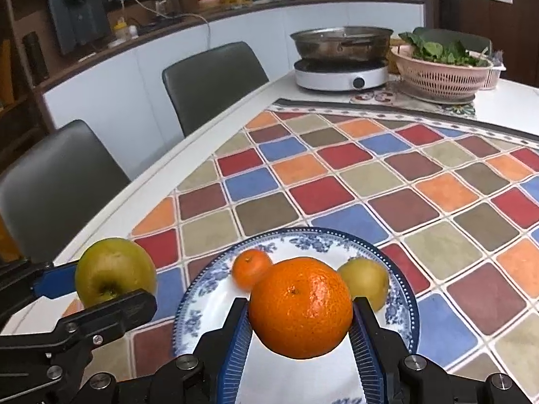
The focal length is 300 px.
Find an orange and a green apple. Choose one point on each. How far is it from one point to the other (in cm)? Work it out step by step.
Orange: at (299, 306), depth ≈ 9.8 cm
Green apple: at (112, 268), depth ≈ 12.9 cm
Gap across the image ≈ 9.4 cm
Depth gap = 12.9 − 9.8 = 3.1 cm
Straight-line distance = √(gap across the image² + depth gap²) = √(9.4² + 3.1²) = 9.9 cm
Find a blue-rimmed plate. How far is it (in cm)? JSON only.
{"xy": [289, 400], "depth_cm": 20.1}
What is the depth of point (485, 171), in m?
0.388
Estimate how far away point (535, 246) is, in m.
0.274
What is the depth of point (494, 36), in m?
1.455
